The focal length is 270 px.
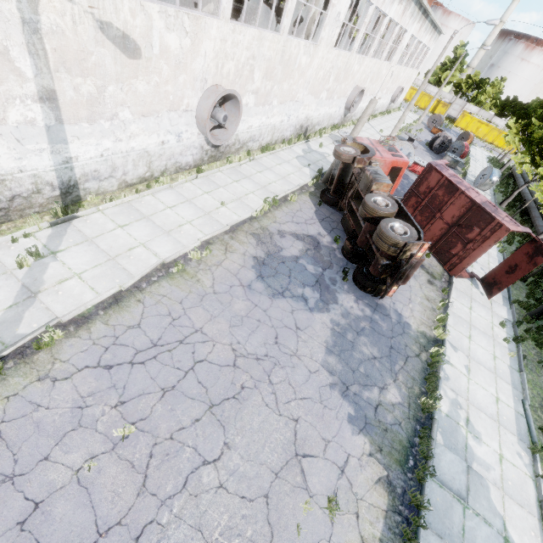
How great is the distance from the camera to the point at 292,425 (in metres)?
6.40

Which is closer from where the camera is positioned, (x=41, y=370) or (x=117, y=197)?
(x=41, y=370)

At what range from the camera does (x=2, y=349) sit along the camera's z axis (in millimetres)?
5621

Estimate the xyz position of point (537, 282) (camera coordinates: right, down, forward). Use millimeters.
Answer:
(15040, 600, 15352)

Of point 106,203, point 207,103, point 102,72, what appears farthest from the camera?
point 207,103

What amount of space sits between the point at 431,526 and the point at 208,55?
14.9m

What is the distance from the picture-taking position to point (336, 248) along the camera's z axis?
1194cm

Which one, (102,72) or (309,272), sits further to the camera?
(309,272)

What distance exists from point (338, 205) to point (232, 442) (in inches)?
469

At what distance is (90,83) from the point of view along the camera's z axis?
23.9ft

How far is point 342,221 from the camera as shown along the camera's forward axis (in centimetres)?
1338

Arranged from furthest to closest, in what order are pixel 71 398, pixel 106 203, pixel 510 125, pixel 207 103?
1. pixel 510 125
2. pixel 207 103
3. pixel 106 203
4. pixel 71 398

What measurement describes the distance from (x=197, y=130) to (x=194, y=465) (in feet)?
38.1

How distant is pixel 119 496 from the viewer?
4.72 meters

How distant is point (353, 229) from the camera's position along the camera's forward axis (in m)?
12.2

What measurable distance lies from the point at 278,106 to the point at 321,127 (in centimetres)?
858

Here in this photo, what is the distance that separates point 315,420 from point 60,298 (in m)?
6.95

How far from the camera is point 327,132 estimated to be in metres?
23.3

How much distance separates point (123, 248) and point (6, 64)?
4.62 m

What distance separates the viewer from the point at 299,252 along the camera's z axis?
1091 cm

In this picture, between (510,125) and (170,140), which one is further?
(510,125)

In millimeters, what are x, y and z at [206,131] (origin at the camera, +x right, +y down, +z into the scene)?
(-2609, -5611, 10914)

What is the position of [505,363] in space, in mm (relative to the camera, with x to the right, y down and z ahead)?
(8865, 3491, 10297)
